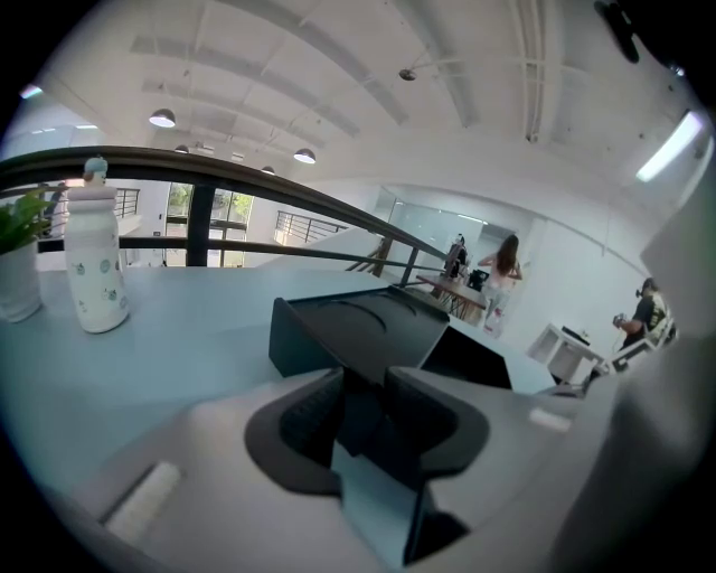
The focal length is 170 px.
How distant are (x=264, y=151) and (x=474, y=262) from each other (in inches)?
358.25

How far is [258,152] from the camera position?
4.534m

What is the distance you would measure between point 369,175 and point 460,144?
217.6 cm

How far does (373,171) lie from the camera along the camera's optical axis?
3.671 m

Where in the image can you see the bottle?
(95, 263)

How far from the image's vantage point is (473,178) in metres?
2.374

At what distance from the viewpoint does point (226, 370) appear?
5.93 inches

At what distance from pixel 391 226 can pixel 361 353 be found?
3.242 ft

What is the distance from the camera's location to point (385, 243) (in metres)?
3.429

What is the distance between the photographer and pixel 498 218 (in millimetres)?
3392

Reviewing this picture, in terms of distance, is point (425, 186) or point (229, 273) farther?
point (425, 186)

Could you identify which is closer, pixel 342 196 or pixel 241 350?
pixel 241 350

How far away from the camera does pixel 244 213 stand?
6.046 m

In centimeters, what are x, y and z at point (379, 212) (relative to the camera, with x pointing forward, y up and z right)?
(511.5, 240.1, 52.7)

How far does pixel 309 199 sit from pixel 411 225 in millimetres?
5160

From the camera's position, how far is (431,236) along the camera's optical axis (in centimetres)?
478.2

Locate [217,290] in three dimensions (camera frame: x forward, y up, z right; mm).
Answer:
(284, -7, -300)

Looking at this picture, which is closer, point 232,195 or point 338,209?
point 338,209
